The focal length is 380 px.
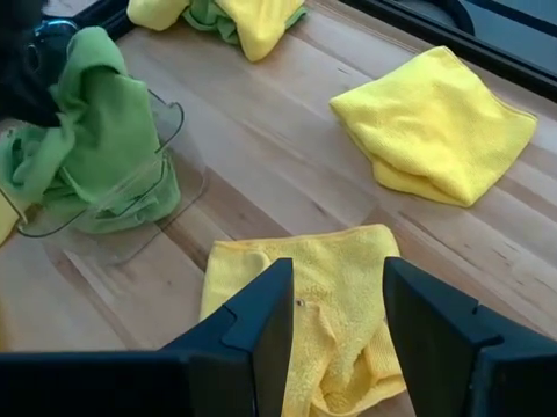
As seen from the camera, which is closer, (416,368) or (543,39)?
(416,368)

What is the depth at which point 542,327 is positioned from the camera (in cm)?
31.1

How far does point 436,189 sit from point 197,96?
0.32 metres

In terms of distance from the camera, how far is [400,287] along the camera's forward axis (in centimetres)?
8.7

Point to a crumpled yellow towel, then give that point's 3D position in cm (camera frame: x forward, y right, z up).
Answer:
(312, 289), at (35.6, 3.3, -7.6)

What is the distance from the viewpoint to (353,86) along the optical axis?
0.47 m

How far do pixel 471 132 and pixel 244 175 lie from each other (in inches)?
10.13

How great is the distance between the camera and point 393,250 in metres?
0.35

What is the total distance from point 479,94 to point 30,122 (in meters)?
0.45

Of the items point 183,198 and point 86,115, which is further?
point 183,198

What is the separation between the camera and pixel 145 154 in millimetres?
345

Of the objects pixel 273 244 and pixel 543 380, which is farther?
pixel 273 244

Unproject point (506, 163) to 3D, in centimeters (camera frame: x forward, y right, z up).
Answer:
(37.9, 24.1, 4.7)

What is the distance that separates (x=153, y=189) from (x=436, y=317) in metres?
0.35

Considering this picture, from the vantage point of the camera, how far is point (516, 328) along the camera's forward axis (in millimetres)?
62

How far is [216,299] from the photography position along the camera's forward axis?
0.36m

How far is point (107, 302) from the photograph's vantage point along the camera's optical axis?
1.286ft

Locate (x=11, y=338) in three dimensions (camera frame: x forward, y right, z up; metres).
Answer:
(0.390, -0.264, -0.129)
